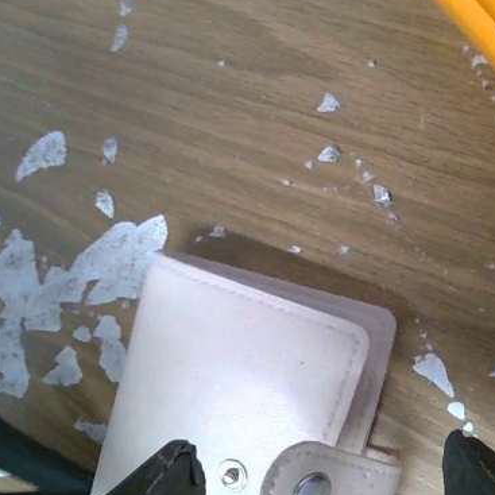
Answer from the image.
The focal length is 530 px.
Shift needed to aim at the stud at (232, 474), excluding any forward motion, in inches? 1.0 to the left, then 1.6 down
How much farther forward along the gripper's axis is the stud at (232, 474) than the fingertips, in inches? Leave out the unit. 1.5
